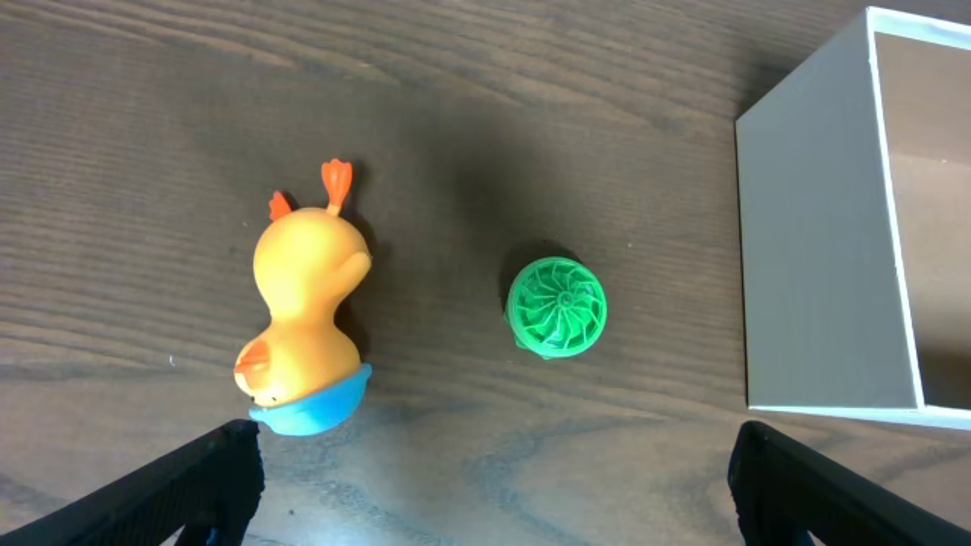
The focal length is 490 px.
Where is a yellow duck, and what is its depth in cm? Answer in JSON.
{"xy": [301, 373], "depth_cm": 20.4}
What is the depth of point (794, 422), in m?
0.281
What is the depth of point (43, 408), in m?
0.228
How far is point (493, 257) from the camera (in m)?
0.279
